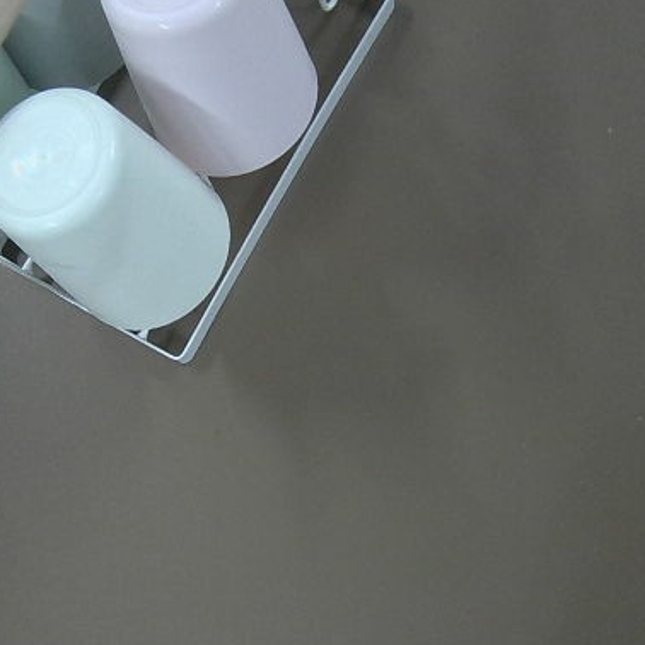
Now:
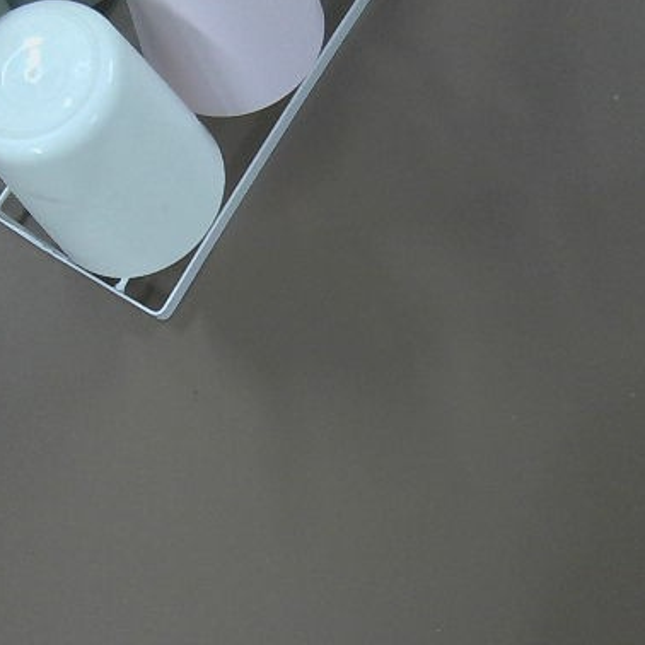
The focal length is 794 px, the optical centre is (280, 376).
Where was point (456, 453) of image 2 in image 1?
[468, 481]
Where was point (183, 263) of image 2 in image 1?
[200, 310]
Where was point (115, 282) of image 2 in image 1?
[136, 332]
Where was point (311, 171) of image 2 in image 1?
[318, 217]
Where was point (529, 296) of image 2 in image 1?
[533, 326]
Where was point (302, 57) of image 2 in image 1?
[298, 116]
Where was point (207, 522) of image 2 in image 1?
[232, 555]
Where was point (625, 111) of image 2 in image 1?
[619, 143]
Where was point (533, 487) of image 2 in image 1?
[545, 512]
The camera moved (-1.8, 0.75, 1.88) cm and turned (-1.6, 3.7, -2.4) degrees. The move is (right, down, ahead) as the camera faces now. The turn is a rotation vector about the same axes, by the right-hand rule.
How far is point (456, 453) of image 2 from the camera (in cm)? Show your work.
Same point in image 1: (468, 481)
Lens distortion: small
With the camera's turn undone = (468, 481) rotated by (1.6, -3.7, 2.4) degrees = (410, 464)
Parallax in x = 410 - 456 = -46 px
Pixels from centre = 410 - 280 = 130 px
Depth = (focal length * move right - pixels from centre * move ahead) / parallax = (794 * (-1.8) - 130 * 1.88) / (-46) = (-1429.2 - 244.4) / (-46) = -1673.6 / (-46) = 36.4 cm
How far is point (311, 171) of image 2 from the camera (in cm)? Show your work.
Same point in image 1: (318, 217)
Lens distortion: small
With the camera's turn undone = (318, 217) rotated by (1.6, -3.7, 2.4) degrees = (274, 195)
Parallax in x = 274 - 311 = -37 px
Pixels from centre = 274 - 280 = -6 px
Depth = (focal length * move right - pixels from centre * move ahead) / parallax = (794 * (-1.8) - (-6) * 1.88) / (-37) = (-1429.2 - (-11.28)) / (-37) = -1417.92 / (-37) = 38.3 cm
